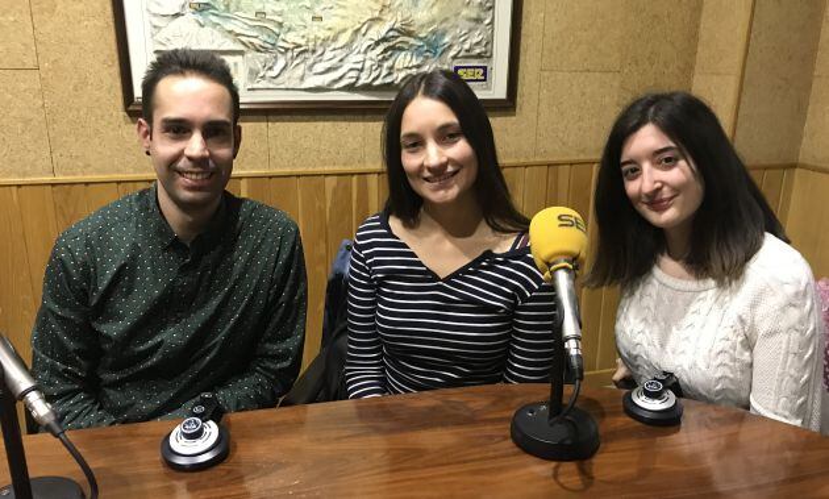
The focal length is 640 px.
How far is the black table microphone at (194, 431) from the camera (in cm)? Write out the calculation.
Edges: (201, 394), (201, 470)
Real span across the line of sight ≈ 13.1 cm
Apparent span = 470 - 394 = 76 px
Distance from the camera = focal length · real span / apparent span = 640 · 13.1 / 76 = 110.3 cm
